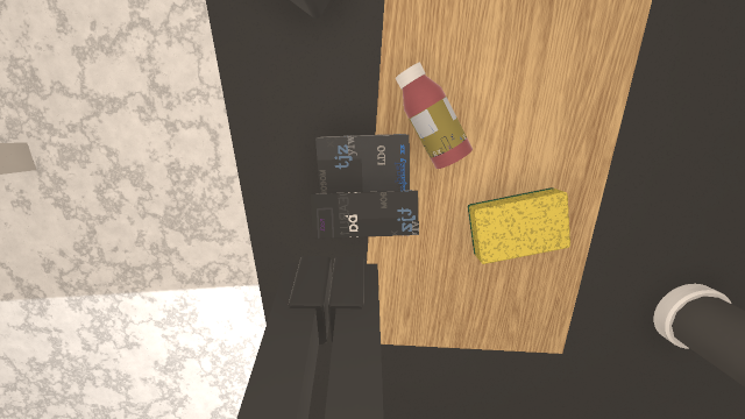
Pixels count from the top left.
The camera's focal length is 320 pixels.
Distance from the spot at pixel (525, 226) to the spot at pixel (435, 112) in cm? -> About 17.5 cm
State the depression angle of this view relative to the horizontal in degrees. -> About 76 degrees
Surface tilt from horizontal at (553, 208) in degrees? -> About 0 degrees
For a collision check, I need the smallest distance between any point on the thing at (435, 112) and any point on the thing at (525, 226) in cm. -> About 6.6 cm
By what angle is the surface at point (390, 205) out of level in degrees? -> About 10 degrees
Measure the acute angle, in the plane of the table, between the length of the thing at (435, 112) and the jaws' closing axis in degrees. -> About 58 degrees
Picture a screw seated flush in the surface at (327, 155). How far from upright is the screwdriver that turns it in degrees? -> About 0 degrees
